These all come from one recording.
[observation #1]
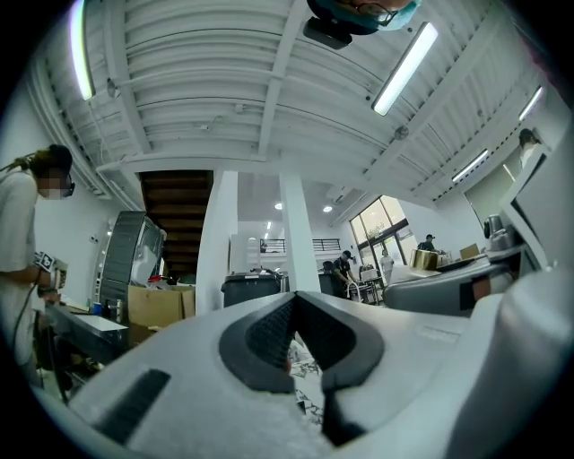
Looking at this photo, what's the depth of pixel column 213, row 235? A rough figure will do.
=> roughly 1.3 metres
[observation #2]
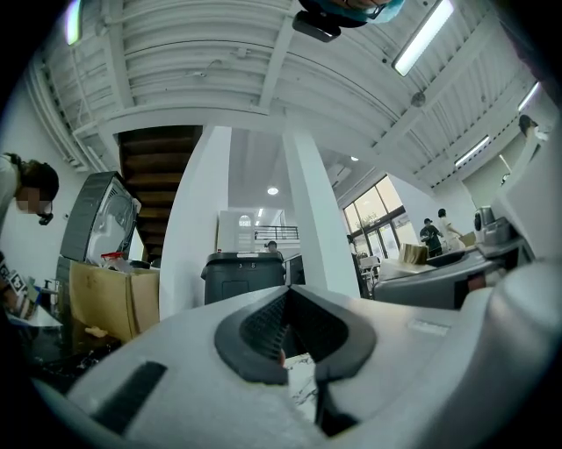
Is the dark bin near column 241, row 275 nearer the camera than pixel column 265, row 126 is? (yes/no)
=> yes
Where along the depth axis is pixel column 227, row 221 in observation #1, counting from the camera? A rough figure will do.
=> roughly 2.1 metres
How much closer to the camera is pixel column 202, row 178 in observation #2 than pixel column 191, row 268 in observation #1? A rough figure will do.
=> 1.4 metres
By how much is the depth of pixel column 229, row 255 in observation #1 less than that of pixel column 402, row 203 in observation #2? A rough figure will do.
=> 2.0 metres
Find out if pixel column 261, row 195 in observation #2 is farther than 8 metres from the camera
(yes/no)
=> no
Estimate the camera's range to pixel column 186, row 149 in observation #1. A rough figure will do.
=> roughly 1.3 metres
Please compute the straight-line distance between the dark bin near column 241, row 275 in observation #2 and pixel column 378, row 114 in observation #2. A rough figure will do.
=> roughly 2.4 metres
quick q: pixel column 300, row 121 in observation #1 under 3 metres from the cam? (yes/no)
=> yes
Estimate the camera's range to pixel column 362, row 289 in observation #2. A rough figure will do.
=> roughly 1.1 metres
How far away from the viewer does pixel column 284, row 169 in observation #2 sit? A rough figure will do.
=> roughly 5.3 metres
